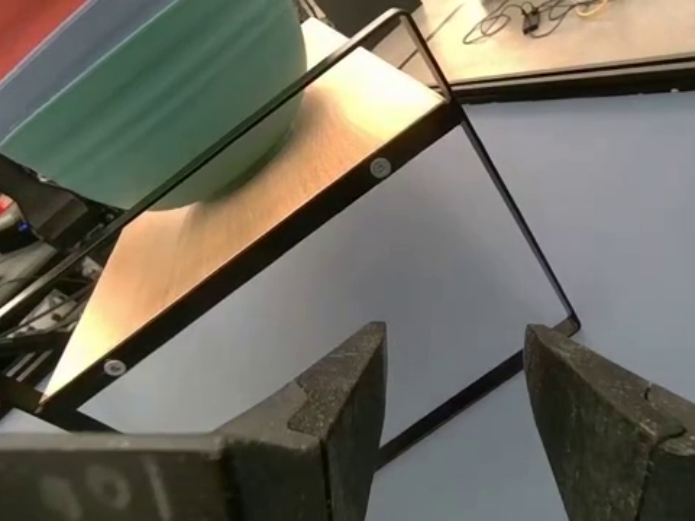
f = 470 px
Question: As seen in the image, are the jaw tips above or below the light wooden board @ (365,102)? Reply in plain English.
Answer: The jaw tips appear below the light wooden board @ (365,102) in the image.

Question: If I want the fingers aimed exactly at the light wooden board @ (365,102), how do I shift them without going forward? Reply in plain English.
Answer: Move 3.5 cm to the left and 4.9 cm up to align with the light wooden board @ (365,102).

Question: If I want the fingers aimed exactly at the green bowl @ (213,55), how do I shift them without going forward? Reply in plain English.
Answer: Move 9.1 cm to the left and 6.8 cm up to align with the green bowl @ (213,55).

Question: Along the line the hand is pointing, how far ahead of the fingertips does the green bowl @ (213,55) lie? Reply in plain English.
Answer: 10.4 cm.

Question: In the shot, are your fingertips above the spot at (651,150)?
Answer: No.

